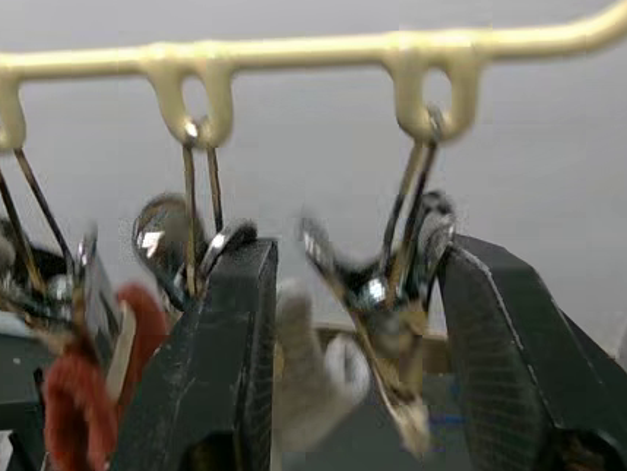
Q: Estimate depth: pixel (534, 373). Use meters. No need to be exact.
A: roughly 0.07 metres
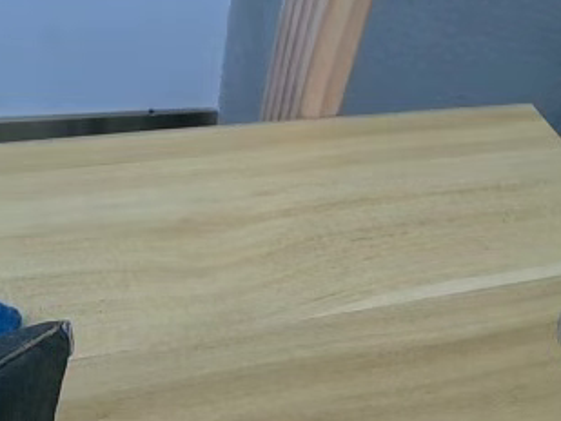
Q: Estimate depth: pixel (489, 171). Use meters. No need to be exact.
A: roughly 0.31 metres
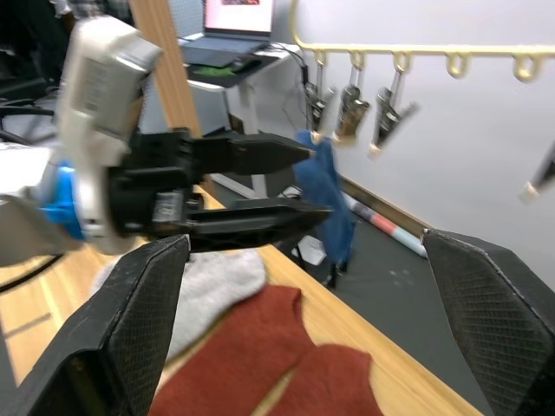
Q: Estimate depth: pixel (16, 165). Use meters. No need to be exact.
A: roughly 0.17 metres
